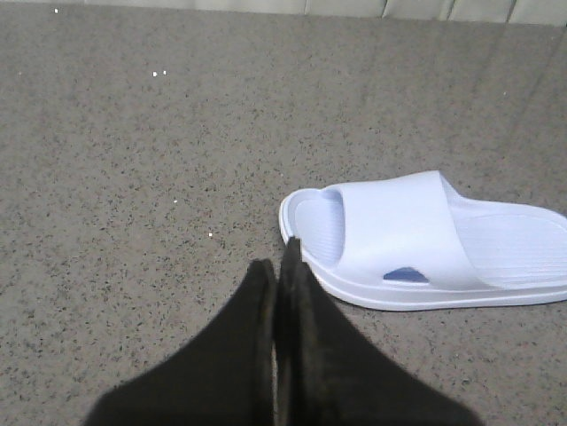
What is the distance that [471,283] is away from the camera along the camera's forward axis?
11.64 inches

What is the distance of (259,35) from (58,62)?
0.834ft

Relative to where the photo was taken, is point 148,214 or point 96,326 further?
point 148,214

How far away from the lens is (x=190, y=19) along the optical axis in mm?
622

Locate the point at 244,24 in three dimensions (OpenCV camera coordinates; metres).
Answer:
(-0.056, -0.239, 0.620)

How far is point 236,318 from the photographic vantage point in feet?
0.29

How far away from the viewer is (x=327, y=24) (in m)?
0.63

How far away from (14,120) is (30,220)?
0.15m

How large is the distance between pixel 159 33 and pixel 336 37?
24.1cm

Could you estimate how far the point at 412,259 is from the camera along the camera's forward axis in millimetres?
296

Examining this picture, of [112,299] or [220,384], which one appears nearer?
[220,384]

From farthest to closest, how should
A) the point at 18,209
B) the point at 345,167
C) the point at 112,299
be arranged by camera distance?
the point at 345,167
the point at 18,209
the point at 112,299

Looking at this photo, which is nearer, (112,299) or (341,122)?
(112,299)

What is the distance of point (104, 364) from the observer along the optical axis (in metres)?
0.28

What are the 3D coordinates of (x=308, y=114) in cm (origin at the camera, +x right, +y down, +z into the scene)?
(2.7, -8.6, 47.5)

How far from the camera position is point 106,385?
0.27m

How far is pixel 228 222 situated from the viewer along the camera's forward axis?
1.193 feet

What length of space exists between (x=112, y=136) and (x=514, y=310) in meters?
0.38

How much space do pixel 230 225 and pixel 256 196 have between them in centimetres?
4.0

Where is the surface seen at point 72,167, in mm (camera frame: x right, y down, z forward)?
(-193, -24, 399)

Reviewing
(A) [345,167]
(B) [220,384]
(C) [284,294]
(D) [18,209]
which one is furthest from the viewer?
(A) [345,167]

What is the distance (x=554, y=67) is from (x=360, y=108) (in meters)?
0.30

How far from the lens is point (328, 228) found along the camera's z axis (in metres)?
0.34
